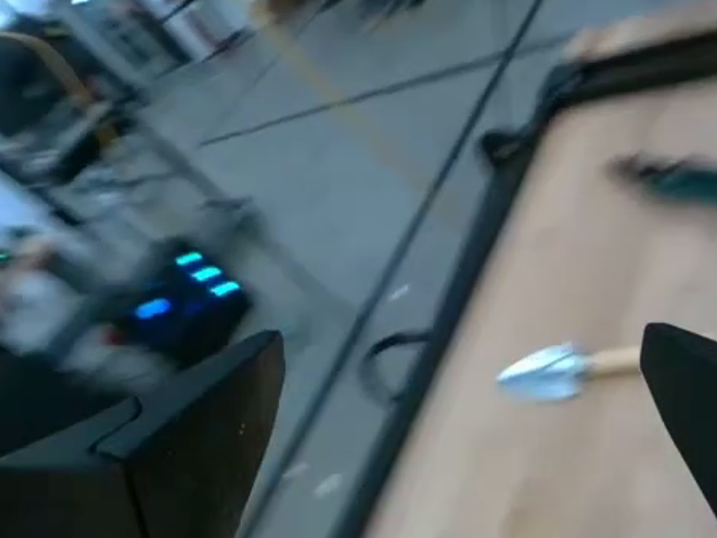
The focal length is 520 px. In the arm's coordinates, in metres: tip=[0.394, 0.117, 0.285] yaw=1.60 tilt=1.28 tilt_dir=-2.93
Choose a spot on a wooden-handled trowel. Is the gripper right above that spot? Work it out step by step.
Wooden-handled trowel: at (560, 368)
Spot straight below the gripper: below the picture
Gap right in the picture ≈ -0.038 m
Gap up in the picture ≈ 0.192 m
Picture right, in the arm's axes = (cos(yaw), sin(yaw)) = (cos(1.60), sin(1.60)) = (-0.029, 1.000)
Picture up, in the arm's axes = (-sin(yaw), cos(yaw)) = (-1.000, -0.029)
Move = gap right × picture right + gap up × picture up = -0.038 × (-0.029, 1.000) + 0.192 × (-1.000, -0.029) = (-0.191, -0.044) m
Goal = tip + move = (0.394, 0.117) + (-0.191, -0.044) = (0.203, 0.073) m
Length of the move = √((-0.191)² + (-0.044)²) = 0.196 m
Lined up (within 0.02 m)? 0.196 ≥ 0.02, so no
